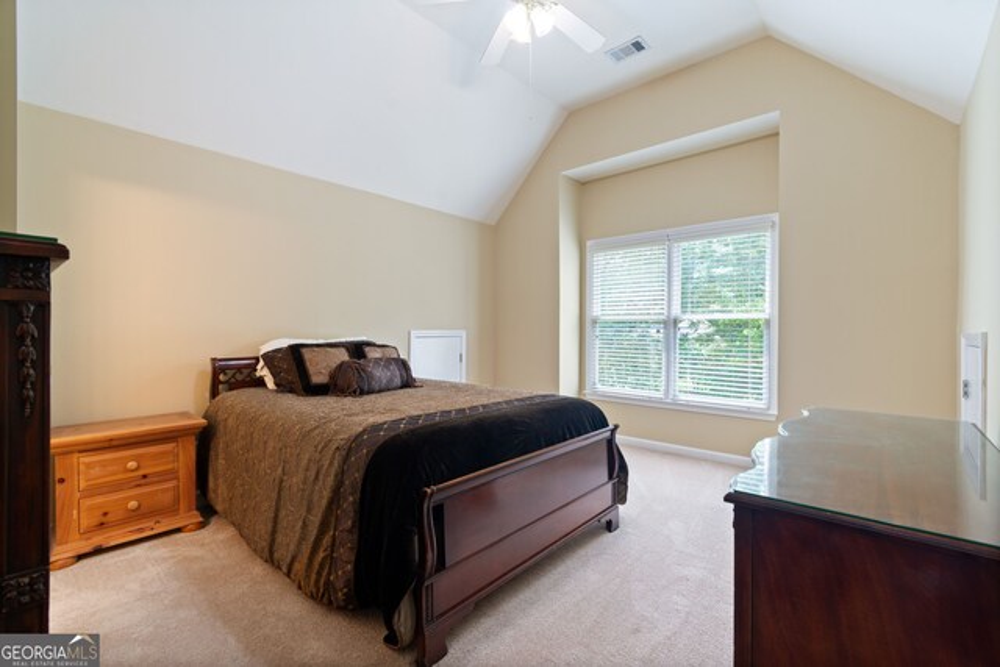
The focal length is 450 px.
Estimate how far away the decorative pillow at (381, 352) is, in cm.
359.6
